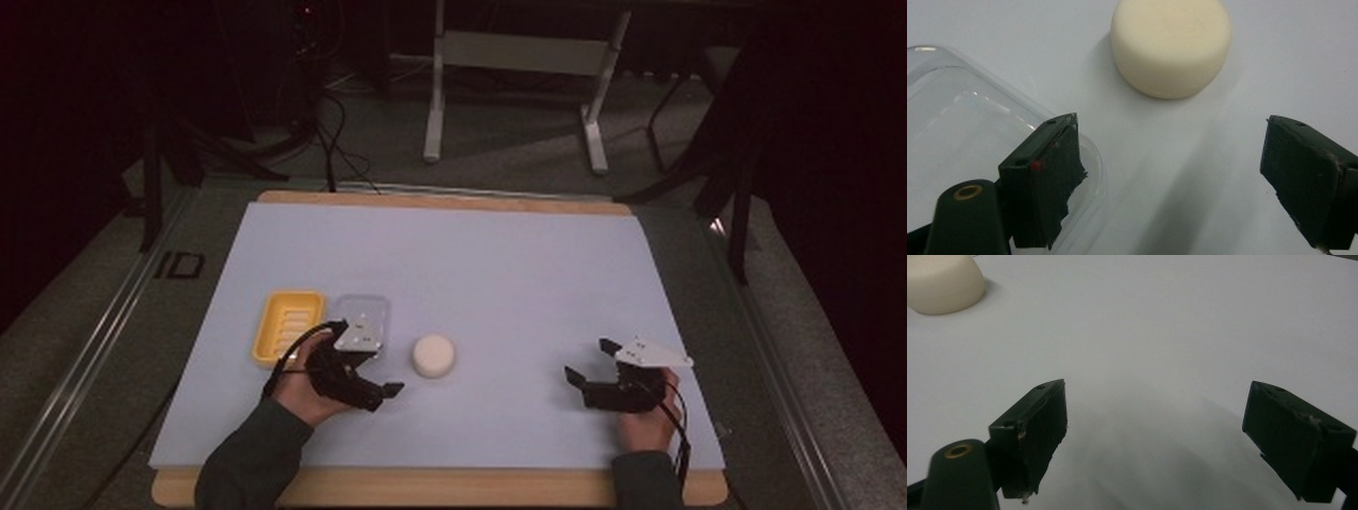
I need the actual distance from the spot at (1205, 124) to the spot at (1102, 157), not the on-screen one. The spot at (1205, 124) and the spot at (1102, 157) sit about 2.4 in from each other.
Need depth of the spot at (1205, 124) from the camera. Seen from the camera, the spot at (1205, 124) lies at a depth of 6.0 in.
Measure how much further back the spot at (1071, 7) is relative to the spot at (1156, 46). The spot at (1071, 7) sits deeper in the scene than the spot at (1156, 46), by 2.4 in.
